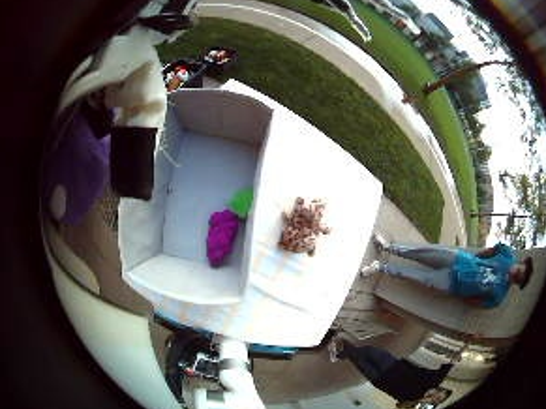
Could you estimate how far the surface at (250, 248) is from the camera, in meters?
0.212

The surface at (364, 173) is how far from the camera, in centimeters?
45.6

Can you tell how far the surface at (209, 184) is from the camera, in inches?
13.3

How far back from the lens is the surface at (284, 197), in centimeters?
38.6

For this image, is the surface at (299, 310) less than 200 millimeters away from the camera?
No

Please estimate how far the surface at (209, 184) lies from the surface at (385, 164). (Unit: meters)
2.004

